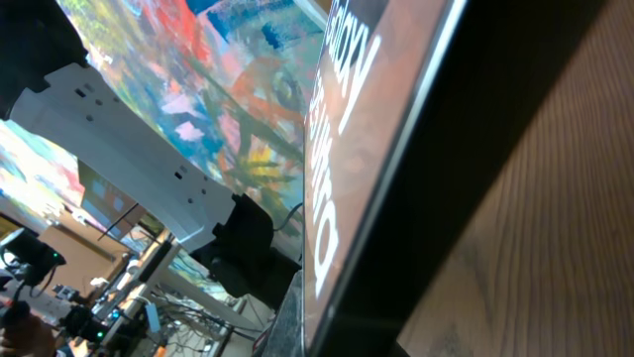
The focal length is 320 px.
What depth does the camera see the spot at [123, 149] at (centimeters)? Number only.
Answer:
29.2
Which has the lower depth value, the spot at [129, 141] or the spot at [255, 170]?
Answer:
spot at [129, 141]
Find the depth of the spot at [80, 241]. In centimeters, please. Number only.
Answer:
358.0
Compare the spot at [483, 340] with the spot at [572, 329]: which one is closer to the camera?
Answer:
spot at [572, 329]
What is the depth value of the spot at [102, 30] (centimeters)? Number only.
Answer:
106.5
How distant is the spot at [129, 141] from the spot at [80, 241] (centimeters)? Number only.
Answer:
416.7
